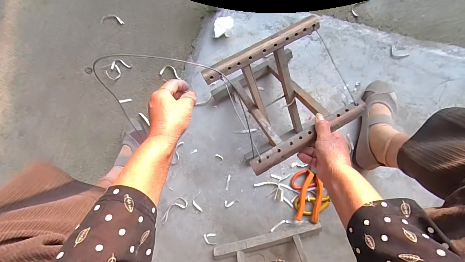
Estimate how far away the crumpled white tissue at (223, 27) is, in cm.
65.6
